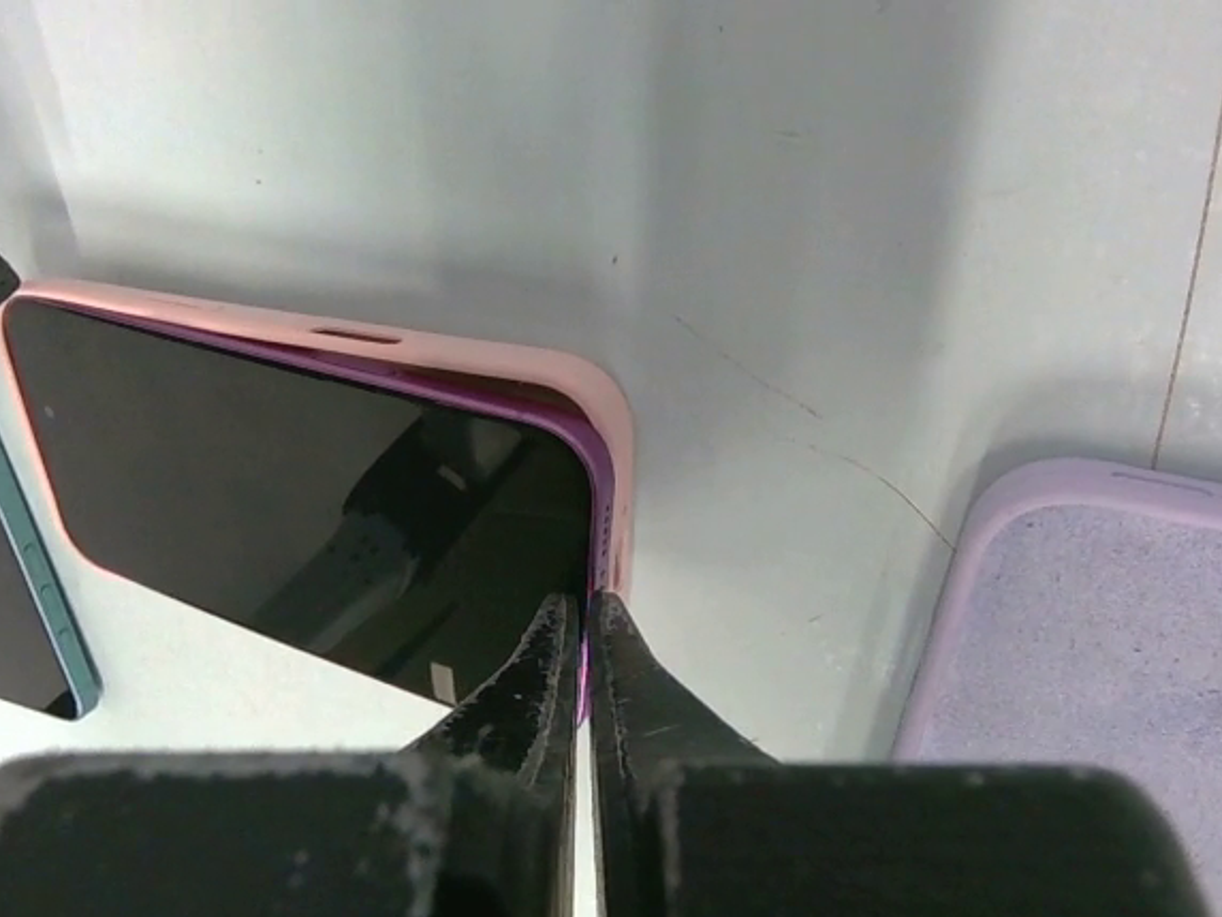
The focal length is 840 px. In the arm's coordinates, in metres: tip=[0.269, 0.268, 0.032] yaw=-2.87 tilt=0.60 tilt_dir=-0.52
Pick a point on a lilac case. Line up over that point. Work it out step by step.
Lilac case: at (1097, 640)
Where the gripper would land: (625, 566)
Offset right in the image ≈ 0.081 m
Offset up in the image ≈ 0.007 m, ignoring height (the point only appears below the landing spot because of the viewpoint)
Image right, in the arm's axes = (cos(yaw), sin(yaw)) = (cos(-2.87), sin(-2.87)) = (-0.963, -0.268)
Image up, in the arm's axes = (-sin(yaw), cos(yaw)) = (0.268, -0.963)
Move = offset right · image right + offset up · image up = 0.081 · (-0.963, -0.268) + 0.007 · (0.268, -0.963) = (-0.076, -0.028) m
Goal = tip + move = (0.269, 0.268) + (-0.076, -0.028) = (0.193, 0.240) m
Length of the move = √((-0.076)² + (-0.028)²) = 0.081 m
Already lined up (within 0.02 m)? 0.081 ≥ 0.02, so no
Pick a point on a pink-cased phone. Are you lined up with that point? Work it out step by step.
Pink-cased phone: at (351, 347)
Where the gripper would land: (625, 566)
Offset right in the image ≈ -0.050 m
Offset up in the image ≈ 0.042 m
Image right, in the arm's axes = (cos(yaw), sin(yaw)) = (cos(-2.87), sin(-2.87)) = (-0.963, -0.268)
Image up, in the arm's axes = (-sin(yaw), cos(yaw)) = (0.268, -0.963)
Move = offset right · image right + offset up · image up = -0.050 · (-0.963, -0.268) + 0.042 · (0.268, -0.963) = (0.059, -0.027) m
Goal = tip + move = (0.269, 0.268) + (0.059, -0.027) = (0.328, 0.241) m
Length of the move = √(0.059² + (-0.027)²) = 0.065 m
Lined up (within 0.02 m)? 0.065 ≥ 0.02, so no
